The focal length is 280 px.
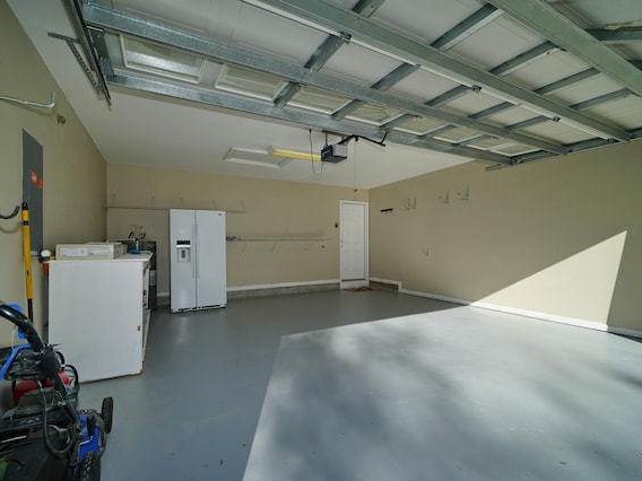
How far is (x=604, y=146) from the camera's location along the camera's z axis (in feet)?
12.9

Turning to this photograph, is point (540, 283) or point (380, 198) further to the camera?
point (380, 198)

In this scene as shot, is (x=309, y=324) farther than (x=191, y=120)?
Yes

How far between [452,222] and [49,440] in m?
6.10

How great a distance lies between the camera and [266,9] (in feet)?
5.19

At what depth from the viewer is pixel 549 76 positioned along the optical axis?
2.49 metres

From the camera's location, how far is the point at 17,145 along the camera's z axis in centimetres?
170

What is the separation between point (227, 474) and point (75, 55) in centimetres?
307

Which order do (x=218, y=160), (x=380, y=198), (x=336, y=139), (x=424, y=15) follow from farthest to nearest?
(x=380, y=198) > (x=218, y=160) > (x=336, y=139) > (x=424, y=15)

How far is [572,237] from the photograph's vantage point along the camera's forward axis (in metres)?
4.26

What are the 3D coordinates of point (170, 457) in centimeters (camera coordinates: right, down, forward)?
(-89, 128, 159)

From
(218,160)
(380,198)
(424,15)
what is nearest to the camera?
(424,15)

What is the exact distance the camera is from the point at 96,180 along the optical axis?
4.11 metres

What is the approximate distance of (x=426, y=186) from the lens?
6.24 meters

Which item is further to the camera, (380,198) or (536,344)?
(380,198)

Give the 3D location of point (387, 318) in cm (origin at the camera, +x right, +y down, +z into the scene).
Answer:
(105, 127, 456)

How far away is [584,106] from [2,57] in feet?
15.7

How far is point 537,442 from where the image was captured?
183 centimetres

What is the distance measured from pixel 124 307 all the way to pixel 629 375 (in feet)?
15.5

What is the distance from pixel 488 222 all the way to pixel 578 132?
1837 mm

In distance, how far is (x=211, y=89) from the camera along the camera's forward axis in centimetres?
250

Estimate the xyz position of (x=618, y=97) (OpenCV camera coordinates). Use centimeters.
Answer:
(281, -136, 278)

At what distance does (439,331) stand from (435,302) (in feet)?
6.78
